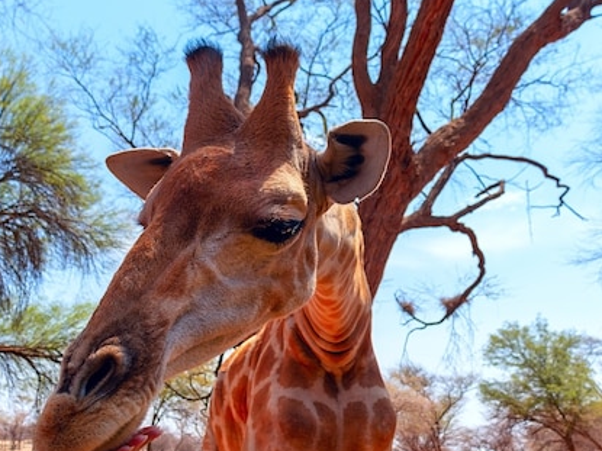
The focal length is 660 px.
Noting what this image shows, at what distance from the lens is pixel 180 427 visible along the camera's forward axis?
122ft

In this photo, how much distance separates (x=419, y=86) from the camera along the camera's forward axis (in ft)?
18.9

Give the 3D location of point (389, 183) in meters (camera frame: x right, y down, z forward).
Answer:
(0.76, -0.36, 5.74)

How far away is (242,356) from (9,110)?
1042cm

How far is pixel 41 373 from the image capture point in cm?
1329

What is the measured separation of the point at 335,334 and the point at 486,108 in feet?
14.1

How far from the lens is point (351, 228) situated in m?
2.79

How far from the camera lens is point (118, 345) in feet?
4.68

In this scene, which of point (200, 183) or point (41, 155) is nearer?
point (200, 183)

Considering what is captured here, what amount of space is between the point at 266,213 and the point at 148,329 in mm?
534

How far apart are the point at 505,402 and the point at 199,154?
104 feet

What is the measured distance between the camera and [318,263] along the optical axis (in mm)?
2507

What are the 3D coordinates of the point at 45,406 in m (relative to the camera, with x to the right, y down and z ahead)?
(-0.52, 0.37, 1.31)

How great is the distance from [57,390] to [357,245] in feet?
5.58

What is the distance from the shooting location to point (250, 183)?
1948mm

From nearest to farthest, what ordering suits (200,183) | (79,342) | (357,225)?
(79,342), (200,183), (357,225)

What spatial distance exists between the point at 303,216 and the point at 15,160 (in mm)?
10986

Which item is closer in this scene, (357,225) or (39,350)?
(357,225)

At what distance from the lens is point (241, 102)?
6.92 metres

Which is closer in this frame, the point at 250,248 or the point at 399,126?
the point at 250,248

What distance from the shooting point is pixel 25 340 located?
13.9 m

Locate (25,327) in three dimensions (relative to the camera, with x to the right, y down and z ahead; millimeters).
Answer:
(-6017, 2216, 14086)

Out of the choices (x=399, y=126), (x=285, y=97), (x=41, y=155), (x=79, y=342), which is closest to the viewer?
(x=79, y=342)
